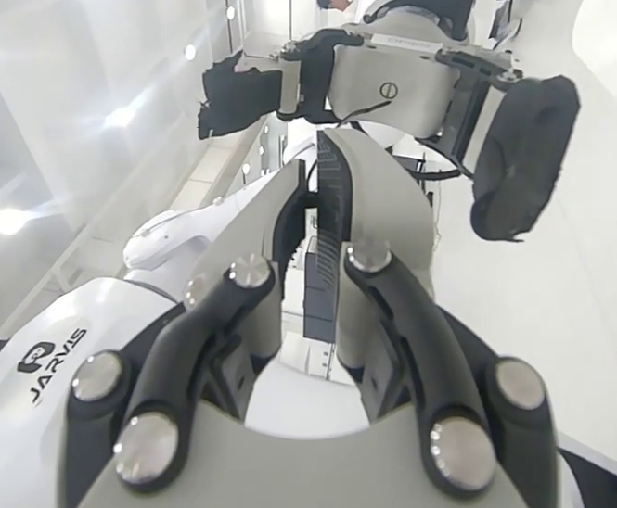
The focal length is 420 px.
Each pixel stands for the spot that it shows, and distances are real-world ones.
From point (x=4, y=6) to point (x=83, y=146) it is 179.7 cm.
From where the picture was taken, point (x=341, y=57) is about 18.1 cm away.
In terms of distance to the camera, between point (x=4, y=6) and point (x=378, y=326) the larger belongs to point (x=4, y=6).
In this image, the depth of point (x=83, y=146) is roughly 514.4 cm.
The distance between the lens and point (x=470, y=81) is 16.7 cm.
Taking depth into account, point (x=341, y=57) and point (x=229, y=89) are 6.2 cm apart.
